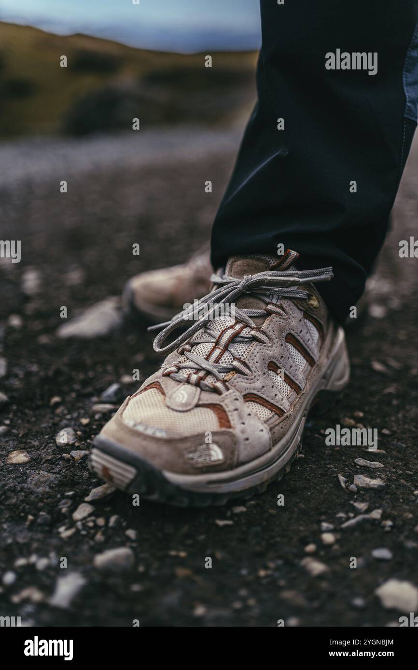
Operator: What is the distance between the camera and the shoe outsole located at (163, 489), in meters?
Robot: Approximately 0.519 m
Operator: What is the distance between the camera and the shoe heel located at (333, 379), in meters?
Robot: Approximately 0.667 m
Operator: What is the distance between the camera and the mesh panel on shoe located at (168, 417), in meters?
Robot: Approximately 0.541 m
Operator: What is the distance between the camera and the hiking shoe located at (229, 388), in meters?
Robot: Approximately 0.566 m
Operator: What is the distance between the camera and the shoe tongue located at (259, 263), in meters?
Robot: Approximately 0.625 m
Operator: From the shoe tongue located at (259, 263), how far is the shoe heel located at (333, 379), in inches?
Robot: Approximately 4.8 in
